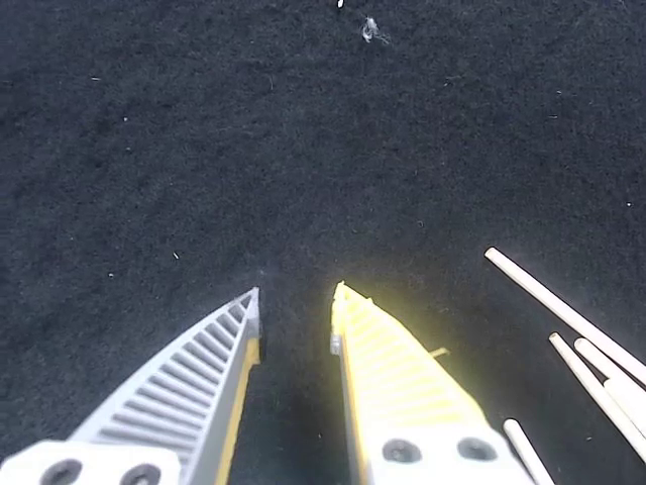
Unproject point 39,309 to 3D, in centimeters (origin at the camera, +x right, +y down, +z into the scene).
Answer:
(-9.0, 2.5, 15.3)

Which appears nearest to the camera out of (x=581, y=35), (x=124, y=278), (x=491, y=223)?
(x=124, y=278)

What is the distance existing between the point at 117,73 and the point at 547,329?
7.50 inches

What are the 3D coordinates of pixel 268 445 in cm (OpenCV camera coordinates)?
(-1.4, 7.0, 15.5)

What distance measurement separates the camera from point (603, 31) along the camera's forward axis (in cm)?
21.2

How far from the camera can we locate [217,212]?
16.8cm

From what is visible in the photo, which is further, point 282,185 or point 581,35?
point 581,35

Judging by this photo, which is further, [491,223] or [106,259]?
[491,223]

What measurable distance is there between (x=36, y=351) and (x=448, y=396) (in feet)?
0.430

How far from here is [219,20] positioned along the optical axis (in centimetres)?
18.3

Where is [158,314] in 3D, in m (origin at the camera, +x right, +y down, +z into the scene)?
(-0.052, 0.027, 0.158)

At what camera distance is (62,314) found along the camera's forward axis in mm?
154

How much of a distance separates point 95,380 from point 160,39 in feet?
0.415

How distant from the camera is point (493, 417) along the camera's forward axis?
0.168 m

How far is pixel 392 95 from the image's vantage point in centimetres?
18.9

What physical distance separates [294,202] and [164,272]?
0.053 m

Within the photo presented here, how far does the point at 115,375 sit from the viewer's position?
15.3 cm

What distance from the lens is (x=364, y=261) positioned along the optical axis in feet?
0.567

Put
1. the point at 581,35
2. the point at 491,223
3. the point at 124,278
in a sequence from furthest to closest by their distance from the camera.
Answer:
the point at 581,35, the point at 491,223, the point at 124,278

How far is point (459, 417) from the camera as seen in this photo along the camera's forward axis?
0.086 metres

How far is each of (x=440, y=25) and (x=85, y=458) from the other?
0.658ft

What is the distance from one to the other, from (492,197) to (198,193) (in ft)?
0.380

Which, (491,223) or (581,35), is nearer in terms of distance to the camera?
(491,223)
